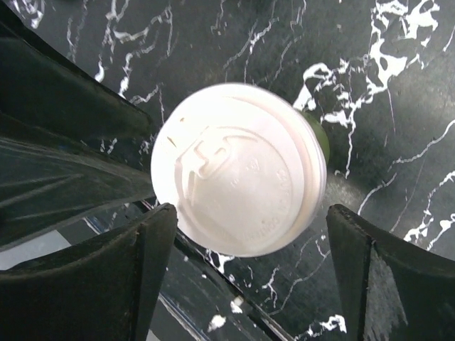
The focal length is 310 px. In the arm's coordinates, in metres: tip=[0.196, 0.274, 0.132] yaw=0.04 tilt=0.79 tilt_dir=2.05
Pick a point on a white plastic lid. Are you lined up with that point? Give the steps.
White plastic lid: pixel (239, 165)
Spot straight below the gripper: (249, 209)
Gap right in the image ≈ -0.005 m
Gap up in the image ≈ 0.022 m
Image right, in the arm's axes = (cos(yaw), sin(yaw)) = (cos(0.04), sin(0.04)) = (0.999, 0.040)
Image up, in the arm's axes = (-sin(yaw), cos(yaw)) = (-0.040, 0.999)
Move = gap right × image right + gap up × image up = -0.005 × (0.999, 0.040) + 0.022 × (-0.040, 0.999) = (-0.006, 0.022) m
Goal = tip + move = (0.196, 0.274) + (-0.006, 0.022) = (0.190, 0.296) m
Distance to move = √((-0.006)² + 0.022²) = 0.023 m
Lined up (within 0.02 m)? 0.023 ≥ 0.02, so no
